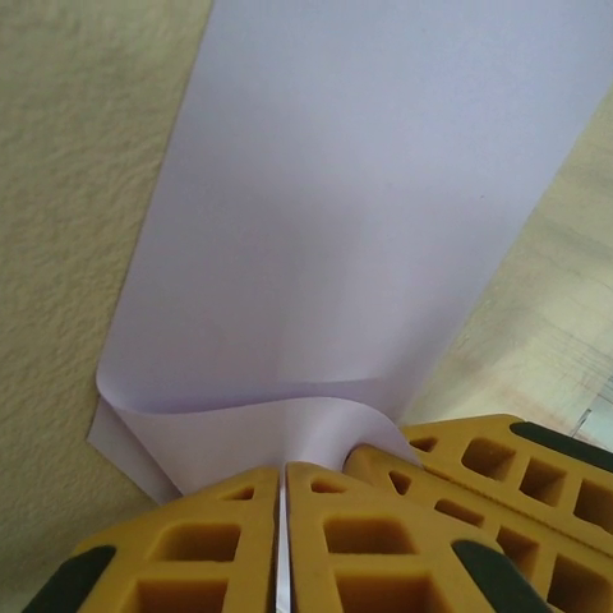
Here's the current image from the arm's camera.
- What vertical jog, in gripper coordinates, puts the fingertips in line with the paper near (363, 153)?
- 0.059 m up
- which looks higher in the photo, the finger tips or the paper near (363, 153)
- the paper near (363, 153)
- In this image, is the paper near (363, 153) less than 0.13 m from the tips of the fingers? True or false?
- true
